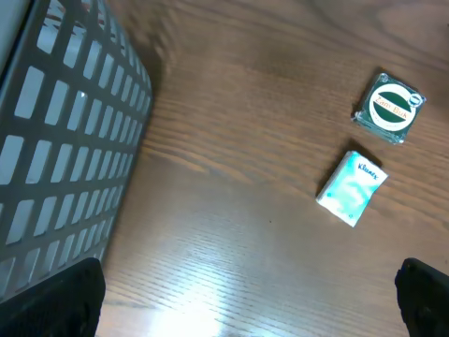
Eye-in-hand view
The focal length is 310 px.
How far ahead of your fingertips is the green-and-white round label, counting only the way the gripper faces (cm)? Number only. Answer: 28.8
Left or right: where is the green-and-white round label relative to the jaws? Answer: right
How far should you strafe to line up with the teal tissue pack (cm)? Answer: right by 12.7
